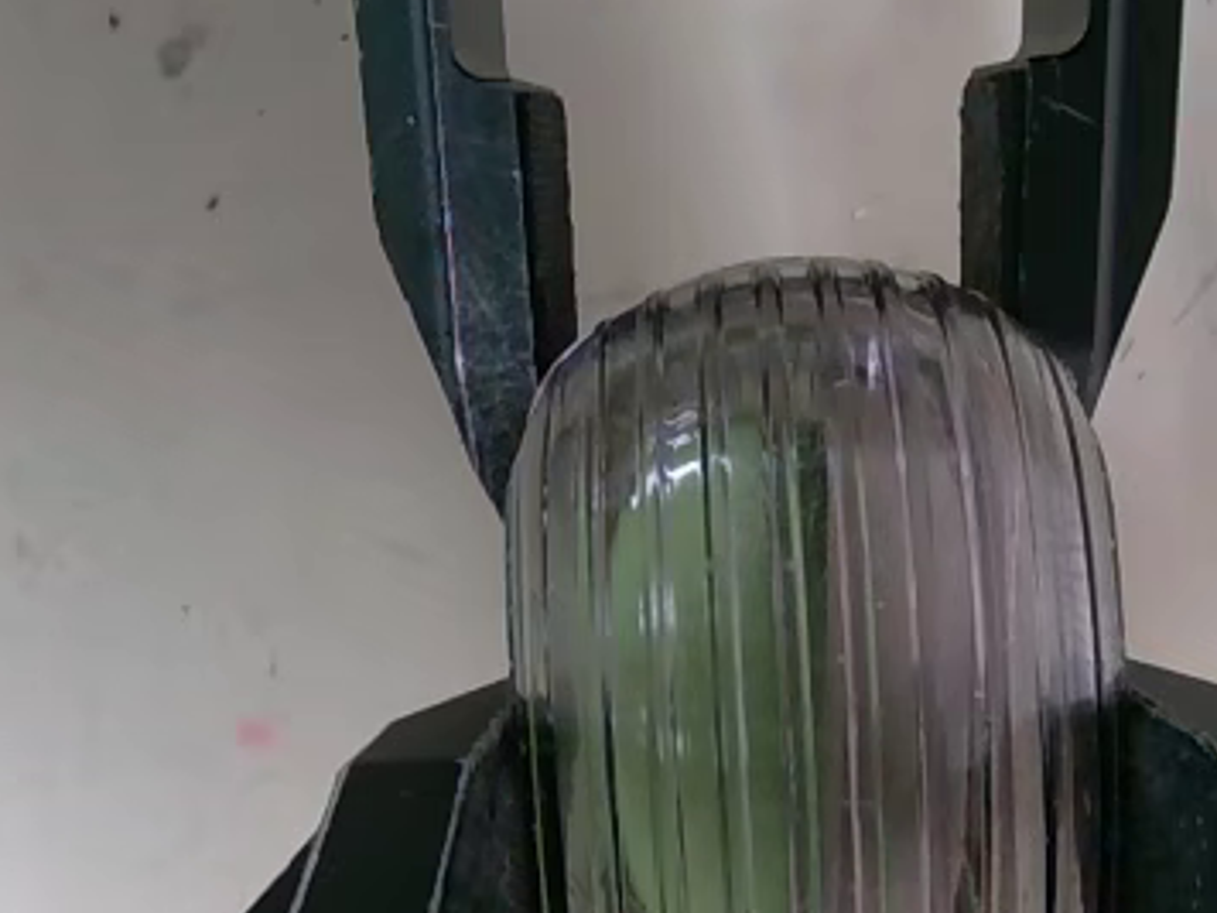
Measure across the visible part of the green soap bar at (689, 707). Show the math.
Actual size ≈ 1.2 cm
Edge pixels: (612, 709), (796, 706)
Apparent size = sqrt((796 - 612)^2 + (709 - 706)^2) = 184 px
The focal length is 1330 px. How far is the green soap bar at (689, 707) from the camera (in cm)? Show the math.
Distance from the camera = focal length * actual size / apparent size = 1330 * 1.2 / 184 = 8.7 cm
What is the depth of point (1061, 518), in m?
0.090
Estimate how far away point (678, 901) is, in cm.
8.7
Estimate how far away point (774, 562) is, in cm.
8.3
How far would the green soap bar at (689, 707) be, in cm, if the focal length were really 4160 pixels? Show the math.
Distance from the camera = focal length * actual size / apparent size = 4160 * 1.2 / 184 = 27.1 cm
